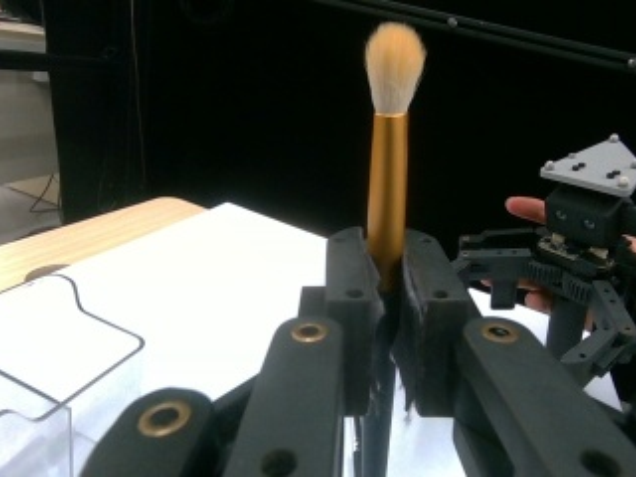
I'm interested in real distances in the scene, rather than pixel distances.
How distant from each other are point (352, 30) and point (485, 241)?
0.99 meters

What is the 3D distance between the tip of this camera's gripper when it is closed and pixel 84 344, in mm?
178

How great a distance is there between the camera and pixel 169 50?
134.9cm

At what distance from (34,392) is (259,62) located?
1242 millimetres

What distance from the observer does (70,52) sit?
1.17 m

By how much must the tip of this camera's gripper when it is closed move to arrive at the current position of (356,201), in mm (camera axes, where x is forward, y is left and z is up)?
(1157, -100, 116)

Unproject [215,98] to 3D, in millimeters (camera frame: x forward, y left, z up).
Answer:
(1371, 320, 441)

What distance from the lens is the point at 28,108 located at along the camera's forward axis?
151.3cm

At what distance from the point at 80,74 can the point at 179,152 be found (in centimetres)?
38.0

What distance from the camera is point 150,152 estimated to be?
143.2cm

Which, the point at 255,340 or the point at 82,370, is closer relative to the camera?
the point at 82,370

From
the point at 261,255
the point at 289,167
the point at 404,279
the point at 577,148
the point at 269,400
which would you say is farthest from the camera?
the point at 289,167

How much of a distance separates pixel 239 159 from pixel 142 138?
0.31 m

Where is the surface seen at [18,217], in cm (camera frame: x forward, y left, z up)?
(178.8, 120.5, 8.4)

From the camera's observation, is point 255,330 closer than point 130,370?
No

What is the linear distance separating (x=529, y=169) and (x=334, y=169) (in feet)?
1.73

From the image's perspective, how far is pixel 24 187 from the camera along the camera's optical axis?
1.89 m

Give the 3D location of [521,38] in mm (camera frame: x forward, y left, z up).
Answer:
(974, -473, 464)

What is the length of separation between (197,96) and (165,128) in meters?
0.16

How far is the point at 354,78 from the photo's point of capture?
1.16 metres

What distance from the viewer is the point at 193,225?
1.756ft

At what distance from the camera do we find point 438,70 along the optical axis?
3.505 feet

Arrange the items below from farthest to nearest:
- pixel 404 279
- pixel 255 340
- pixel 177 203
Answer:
pixel 177 203, pixel 255 340, pixel 404 279

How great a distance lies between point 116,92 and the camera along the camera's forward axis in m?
1.30

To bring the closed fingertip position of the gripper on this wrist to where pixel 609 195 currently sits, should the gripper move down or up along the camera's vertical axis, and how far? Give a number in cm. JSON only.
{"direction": "up", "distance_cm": 3.4}

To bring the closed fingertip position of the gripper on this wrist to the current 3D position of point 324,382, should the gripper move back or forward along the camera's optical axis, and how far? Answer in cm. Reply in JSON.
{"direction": "back", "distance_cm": 5.3}

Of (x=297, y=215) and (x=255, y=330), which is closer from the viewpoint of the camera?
(x=255, y=330)
